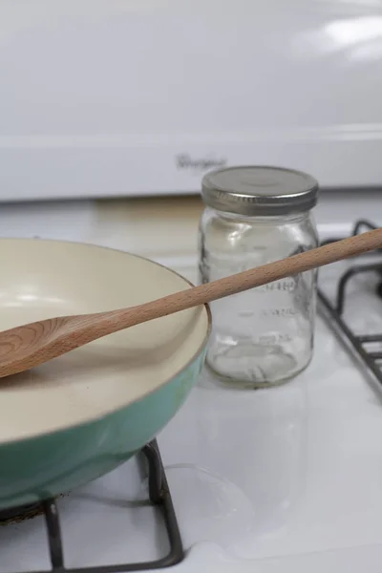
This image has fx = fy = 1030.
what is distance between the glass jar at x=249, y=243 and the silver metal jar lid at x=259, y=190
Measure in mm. 64
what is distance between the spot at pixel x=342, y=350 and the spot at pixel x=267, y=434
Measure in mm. 127
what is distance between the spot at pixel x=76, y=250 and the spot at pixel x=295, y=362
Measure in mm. 176
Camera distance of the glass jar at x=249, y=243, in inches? 29.8
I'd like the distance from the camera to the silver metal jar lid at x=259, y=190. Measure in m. 0.704
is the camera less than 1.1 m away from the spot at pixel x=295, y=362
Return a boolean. True
